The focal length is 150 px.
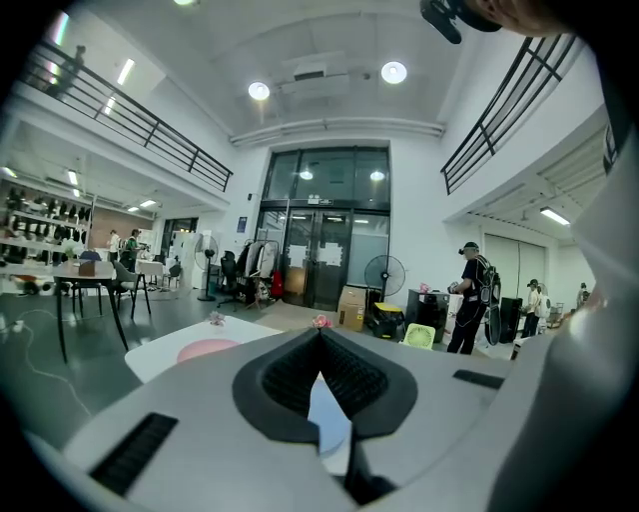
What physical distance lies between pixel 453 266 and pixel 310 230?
3730 mm

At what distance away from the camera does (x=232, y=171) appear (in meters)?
4.502

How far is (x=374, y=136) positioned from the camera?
11.595 feet

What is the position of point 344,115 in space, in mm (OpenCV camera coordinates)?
(747, -3975, 3455)

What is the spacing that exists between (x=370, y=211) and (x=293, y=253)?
2.336 m

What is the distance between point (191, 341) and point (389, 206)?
4195 millimetres

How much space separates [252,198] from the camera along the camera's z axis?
4180 mm

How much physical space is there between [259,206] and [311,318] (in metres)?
3.525

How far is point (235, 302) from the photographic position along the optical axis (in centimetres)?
302.9

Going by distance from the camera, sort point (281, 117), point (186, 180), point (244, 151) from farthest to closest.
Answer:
1. point (244, 151)
2. point (281, 117)
3. point (186, 180)

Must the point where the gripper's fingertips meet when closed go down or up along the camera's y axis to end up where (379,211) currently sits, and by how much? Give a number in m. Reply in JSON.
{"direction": "up", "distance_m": 1.118}

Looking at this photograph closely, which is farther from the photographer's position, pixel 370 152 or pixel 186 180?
pixel 370 152

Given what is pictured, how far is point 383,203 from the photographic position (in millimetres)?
3621

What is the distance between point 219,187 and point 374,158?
494.8 centimetres

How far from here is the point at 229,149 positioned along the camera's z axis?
4208 mm

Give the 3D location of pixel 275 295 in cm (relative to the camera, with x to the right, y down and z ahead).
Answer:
(-108.8, 105.1, 359.2)

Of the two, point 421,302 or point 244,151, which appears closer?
point 421,302

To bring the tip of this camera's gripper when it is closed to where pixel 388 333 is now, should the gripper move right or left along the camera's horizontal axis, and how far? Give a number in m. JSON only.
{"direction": "right", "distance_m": 1.246}

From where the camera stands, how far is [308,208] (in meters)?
4.084

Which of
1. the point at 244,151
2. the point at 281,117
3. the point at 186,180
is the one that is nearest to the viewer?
the point at 186,180

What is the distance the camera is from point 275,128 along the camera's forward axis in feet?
12.223

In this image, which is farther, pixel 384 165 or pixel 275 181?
pixel 275 181

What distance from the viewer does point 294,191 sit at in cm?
430.2

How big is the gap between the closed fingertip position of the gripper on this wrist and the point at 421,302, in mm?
2918

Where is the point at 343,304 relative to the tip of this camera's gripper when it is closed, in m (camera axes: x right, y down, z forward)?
(0.467, 0.932, 2.680)

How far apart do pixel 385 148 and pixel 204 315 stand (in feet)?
20.153

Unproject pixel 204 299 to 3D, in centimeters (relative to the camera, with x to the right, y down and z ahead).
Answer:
(-271.0, 109.8, 299.4)
